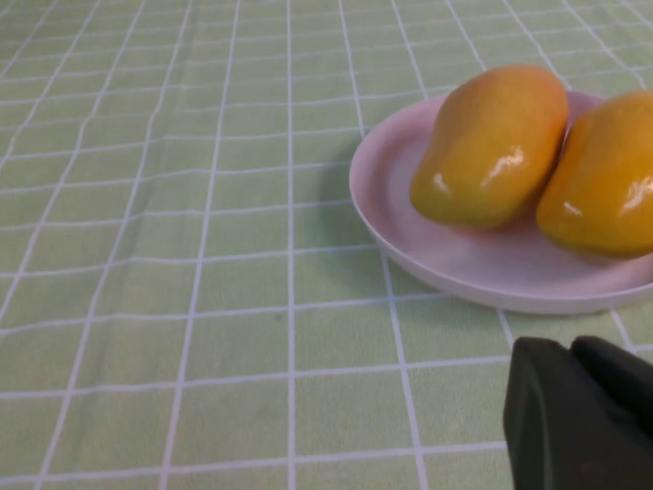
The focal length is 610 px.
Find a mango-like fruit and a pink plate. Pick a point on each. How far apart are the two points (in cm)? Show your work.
Mango-like fruit: at (486, 165), depth ~ 28.4 cm
Pink plate: at (511, 270), depth ~ 29.5 cm
Offset across the image ~ 5.0 cm
Depth offset = 29.5 - 28.4 = 1.1 cm
Distance = sqrt(offset across the image**2 + depth offset**2) = sqrt(5.0**2 + 1.1**2) = 5.1 cm
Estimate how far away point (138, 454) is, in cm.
23.8
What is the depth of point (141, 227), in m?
0.345
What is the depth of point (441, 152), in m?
0.298
